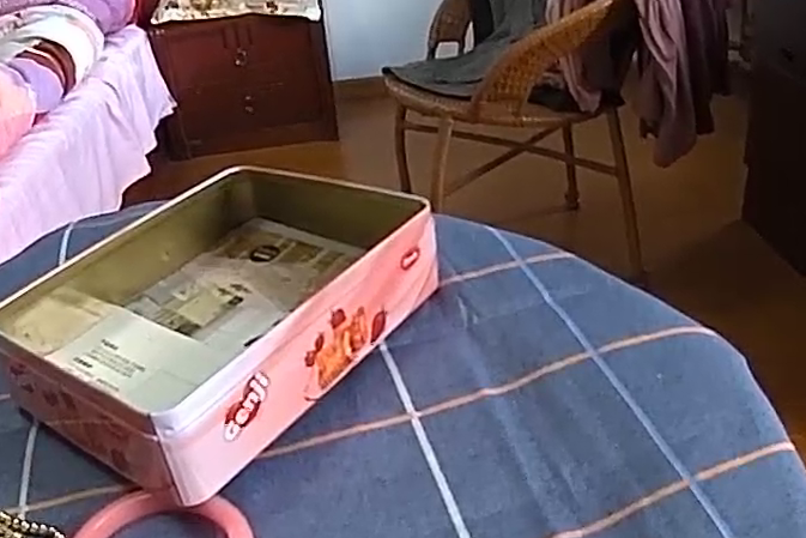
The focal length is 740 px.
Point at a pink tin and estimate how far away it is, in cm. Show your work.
Position in the image: (186, 338)
Edges: (54, 431), (427, 205)
Size in the image = √((427 - 54)² + (431 - 205)²) = 436 px
Physical size ≈ 21.9 cm
Depth = focal length × physical size / size in the image = 740 × 21.9 / 436 = 37.2 cm
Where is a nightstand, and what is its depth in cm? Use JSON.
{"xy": [246, 79], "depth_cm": 212.2}
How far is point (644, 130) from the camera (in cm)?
111.4
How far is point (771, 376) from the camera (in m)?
1.140
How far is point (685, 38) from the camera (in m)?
0.986
